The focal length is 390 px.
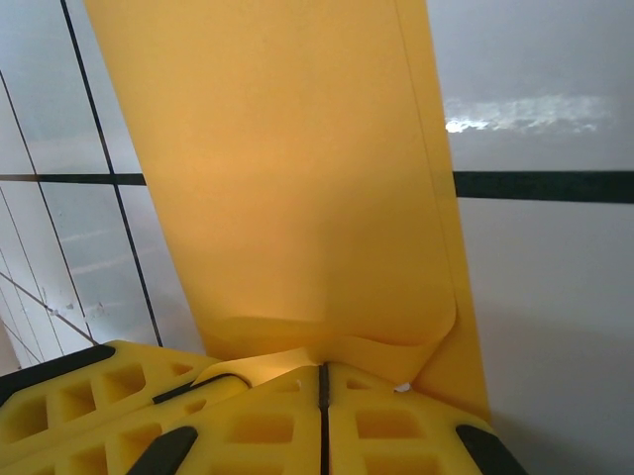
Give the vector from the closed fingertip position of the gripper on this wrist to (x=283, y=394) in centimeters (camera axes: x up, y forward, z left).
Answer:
(0.5, -1.8, 0.8)

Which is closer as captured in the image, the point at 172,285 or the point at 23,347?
the point at 172,285

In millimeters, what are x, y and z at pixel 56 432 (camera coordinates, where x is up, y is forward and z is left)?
(-45, 91, 61)

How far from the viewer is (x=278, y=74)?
0.08 metres

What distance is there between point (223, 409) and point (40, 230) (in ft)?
0.76

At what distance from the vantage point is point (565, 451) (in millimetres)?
62

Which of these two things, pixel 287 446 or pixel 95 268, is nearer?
pixel 287 446

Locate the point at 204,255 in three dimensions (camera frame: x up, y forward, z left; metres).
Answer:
(-0.004, 0.115, 0.033)

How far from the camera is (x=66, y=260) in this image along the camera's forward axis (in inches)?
8.62

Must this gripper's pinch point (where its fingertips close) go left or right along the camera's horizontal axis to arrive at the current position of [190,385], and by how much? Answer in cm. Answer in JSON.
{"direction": "left", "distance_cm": 3.6}

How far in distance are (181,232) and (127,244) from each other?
1.85 inches

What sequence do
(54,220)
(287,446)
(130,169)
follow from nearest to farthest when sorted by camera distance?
(287,446)
(130,169)
(54,220)

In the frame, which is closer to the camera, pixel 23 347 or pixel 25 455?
pixel 25 455

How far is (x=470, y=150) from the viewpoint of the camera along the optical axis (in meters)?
0.06

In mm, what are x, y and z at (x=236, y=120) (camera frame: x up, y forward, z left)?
(27, 87, 18)

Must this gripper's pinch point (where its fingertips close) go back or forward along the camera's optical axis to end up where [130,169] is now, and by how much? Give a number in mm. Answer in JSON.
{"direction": "forward", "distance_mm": 37}

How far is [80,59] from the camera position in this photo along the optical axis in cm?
13.0

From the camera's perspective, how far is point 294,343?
0.10m

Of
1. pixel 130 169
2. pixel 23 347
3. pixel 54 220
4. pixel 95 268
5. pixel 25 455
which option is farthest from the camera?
pixel 23 347

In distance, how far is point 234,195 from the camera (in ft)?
0.31

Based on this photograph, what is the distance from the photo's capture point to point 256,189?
8.9cm

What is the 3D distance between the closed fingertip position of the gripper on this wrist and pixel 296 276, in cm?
2.7

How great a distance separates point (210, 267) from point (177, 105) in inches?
1.79

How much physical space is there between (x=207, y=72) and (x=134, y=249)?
8.7 cm

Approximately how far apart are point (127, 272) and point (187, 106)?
9.2cm

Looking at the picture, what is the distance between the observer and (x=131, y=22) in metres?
0.10

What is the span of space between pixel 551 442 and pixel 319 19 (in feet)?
0.26
